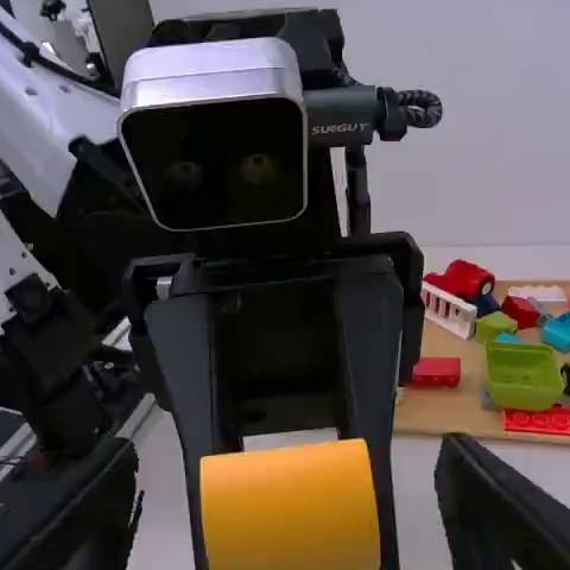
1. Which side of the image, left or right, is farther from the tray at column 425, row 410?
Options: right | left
left
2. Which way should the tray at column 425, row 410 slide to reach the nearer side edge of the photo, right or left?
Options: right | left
right
